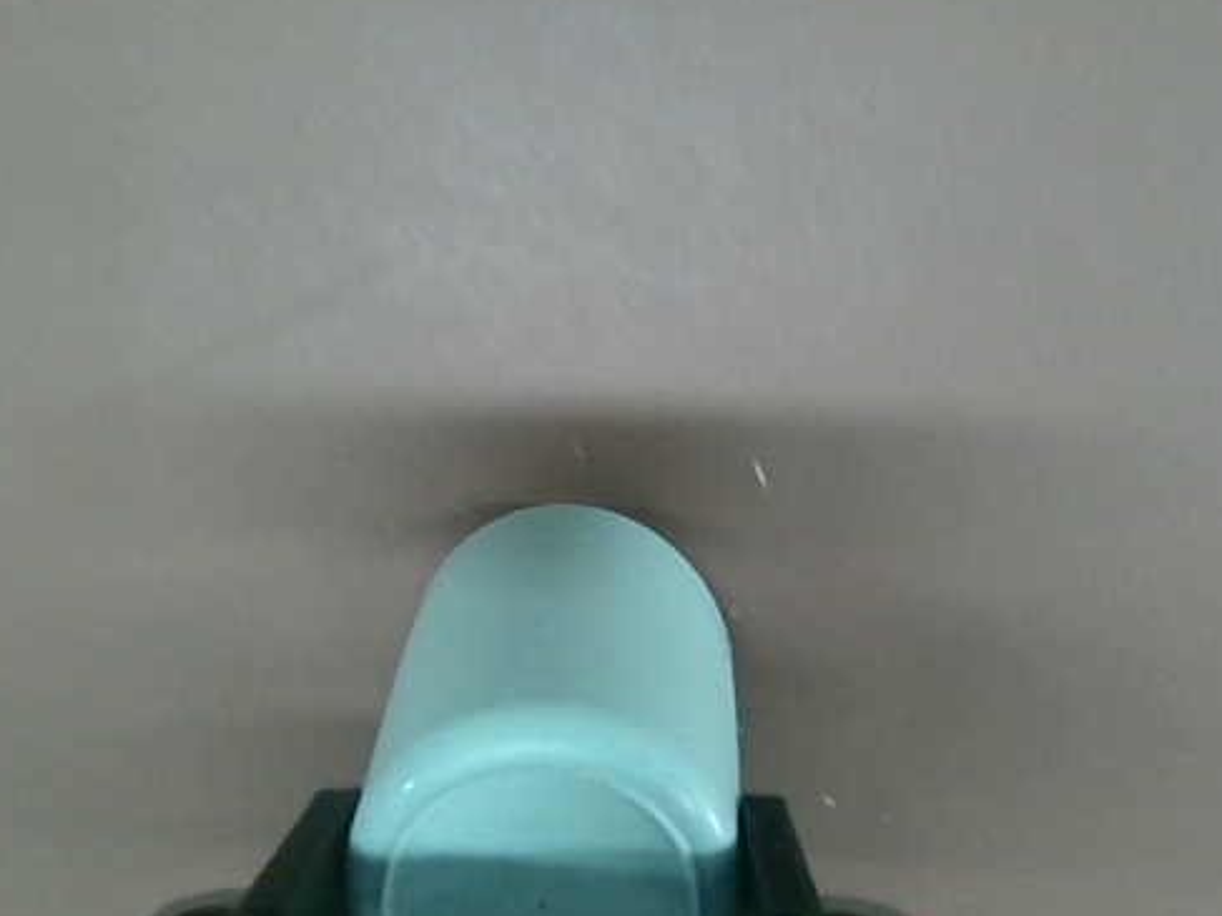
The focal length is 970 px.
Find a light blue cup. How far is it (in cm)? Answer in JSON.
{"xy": [545, 831], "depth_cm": 13.4}
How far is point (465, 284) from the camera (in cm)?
20.7
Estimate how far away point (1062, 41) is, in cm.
20.0
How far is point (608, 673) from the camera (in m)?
0.149
